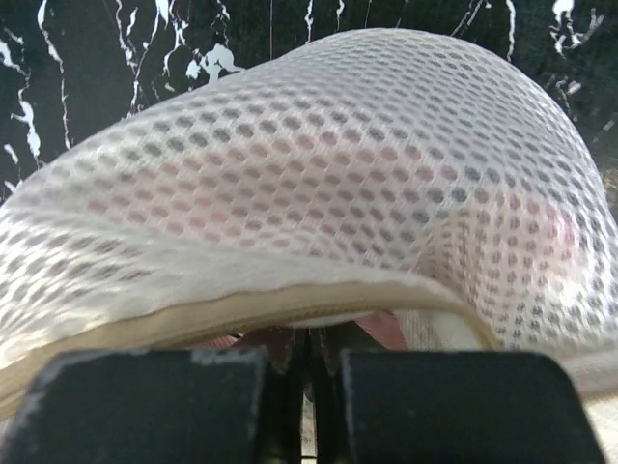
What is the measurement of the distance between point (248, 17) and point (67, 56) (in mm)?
99

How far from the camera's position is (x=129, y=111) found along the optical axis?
0.614 feet

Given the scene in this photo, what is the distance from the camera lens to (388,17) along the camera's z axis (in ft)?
0.478

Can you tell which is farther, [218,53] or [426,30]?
[218,53]

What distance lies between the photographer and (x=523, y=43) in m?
0.137

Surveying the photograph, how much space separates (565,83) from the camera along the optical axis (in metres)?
0.138

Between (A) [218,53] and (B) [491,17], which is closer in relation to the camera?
(B) [491,17]

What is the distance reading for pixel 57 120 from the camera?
200mm

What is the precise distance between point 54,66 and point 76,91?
16 mm

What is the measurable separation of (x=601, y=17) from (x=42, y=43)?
0.794 ft

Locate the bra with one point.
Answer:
[388,330]

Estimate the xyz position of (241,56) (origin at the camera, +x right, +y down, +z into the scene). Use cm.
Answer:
(-3.1, -7.9, 16.5)

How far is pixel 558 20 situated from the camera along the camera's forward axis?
0.436 ft

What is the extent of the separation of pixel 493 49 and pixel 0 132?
256mm

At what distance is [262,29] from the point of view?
0.520 ft

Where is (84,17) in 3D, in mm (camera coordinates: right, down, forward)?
(-108, -103, 177)

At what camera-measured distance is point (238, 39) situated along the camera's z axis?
0.162 metres

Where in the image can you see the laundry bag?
[338,145]
